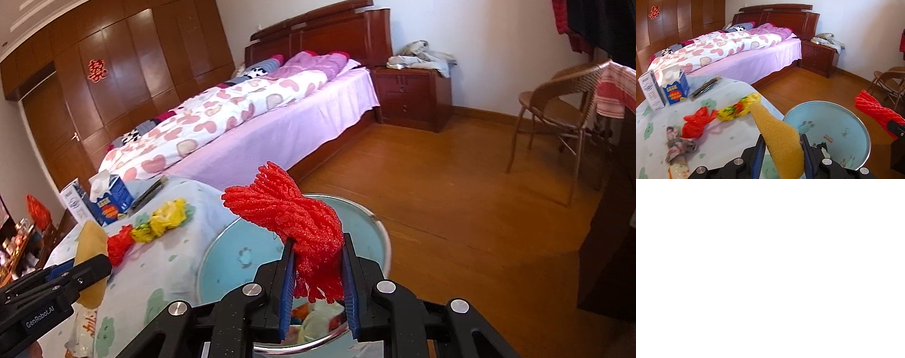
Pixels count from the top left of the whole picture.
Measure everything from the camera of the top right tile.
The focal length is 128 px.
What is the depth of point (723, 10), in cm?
259.8
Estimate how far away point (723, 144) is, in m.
0.215
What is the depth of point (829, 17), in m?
1.580
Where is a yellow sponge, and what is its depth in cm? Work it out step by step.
Location: (780, 142)
Endpoints: (767, 147), (798, 133)
Apparent span = √((798 - 767)² + (147 - 133)²) = 34 px
Actual span ≈ 2.9 cm
Depth = focal length · actual span / apparent span = 128 · 2.9 / 34 = 10.9 cm
